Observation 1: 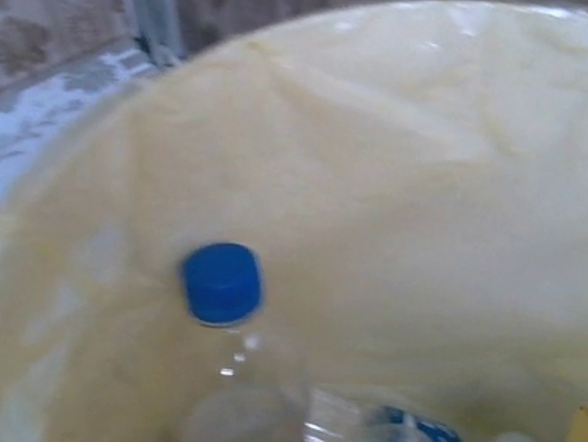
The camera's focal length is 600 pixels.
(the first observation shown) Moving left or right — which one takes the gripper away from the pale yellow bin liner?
left
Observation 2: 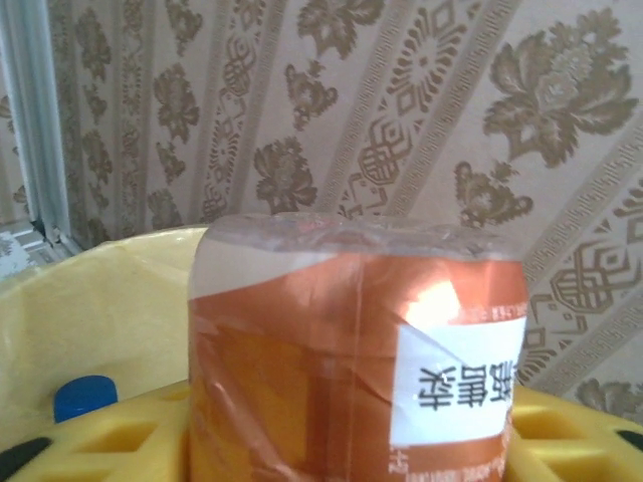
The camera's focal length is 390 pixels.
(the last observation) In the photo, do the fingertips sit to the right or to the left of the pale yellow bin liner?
right
